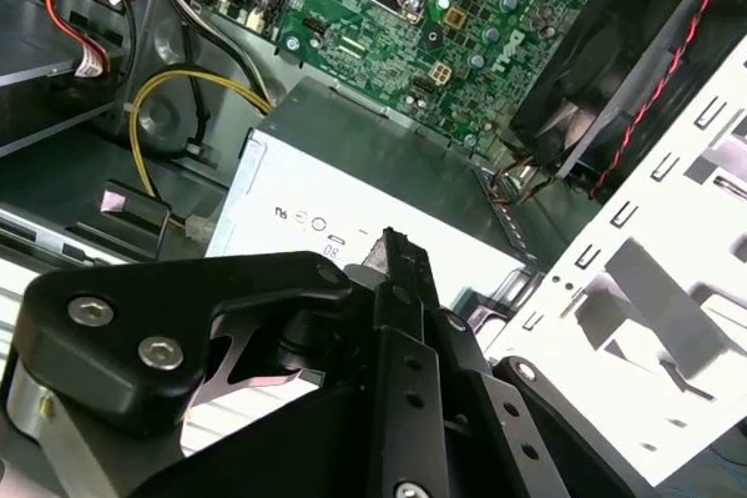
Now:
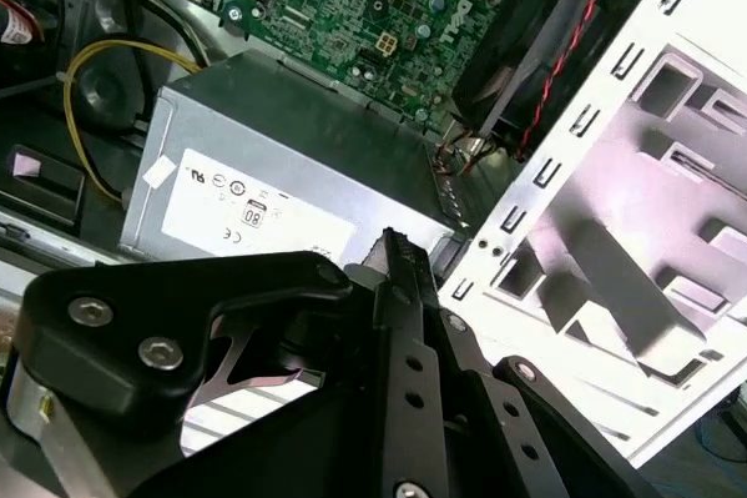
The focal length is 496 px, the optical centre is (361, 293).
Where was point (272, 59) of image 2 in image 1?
[325, 86]
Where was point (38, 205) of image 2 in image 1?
[122, 239]
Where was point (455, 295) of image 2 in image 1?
[525, 326]
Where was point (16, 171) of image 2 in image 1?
[104, 207]
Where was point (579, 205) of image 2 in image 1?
hidden
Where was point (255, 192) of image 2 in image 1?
[335, 228]
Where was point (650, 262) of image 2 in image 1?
[689, 283]
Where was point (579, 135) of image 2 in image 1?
[658, 180]
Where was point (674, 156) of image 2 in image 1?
[716, 181]
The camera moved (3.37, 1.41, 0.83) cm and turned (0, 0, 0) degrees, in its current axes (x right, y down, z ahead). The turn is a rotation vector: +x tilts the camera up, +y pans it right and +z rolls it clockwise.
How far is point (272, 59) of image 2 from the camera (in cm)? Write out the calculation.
In image 1: (325, 86)
Lens distortion: small
Without the rotation = (325, 86) rotated by (0, 0, 0) degrees = (325, 86)
Parallax in x = 325 - 272 = 53 px
Pixels from centre = 325 - 361 = -36 px
Depth = (focal length * move right - pixels from centre * move ahead) / parallax = (496 * 3.37 - (-36) * 0.83) / 53 = (1671.52 - (-29.88)) / 53 = 1701.4 / 53 = 32.1 cm
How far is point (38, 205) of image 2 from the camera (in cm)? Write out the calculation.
In image 1: (122, 239)
Lens distortion: small
Without the rotation = (122, 239) rotated by (0, 0, 0) degrees = (122, 239)
Parallax in x = 122 - 38 = 84 px
Pixels from centre = 122 - 361 = -239 px
Depth = (focal length * move right - pixels from centre * move ahead) / parallax = (496 * 3.37 - (-239) * 0.83) / 84 = (1671.52 - (-198.37)) / 84 = 1869.89 / 84 = 22.3 cm
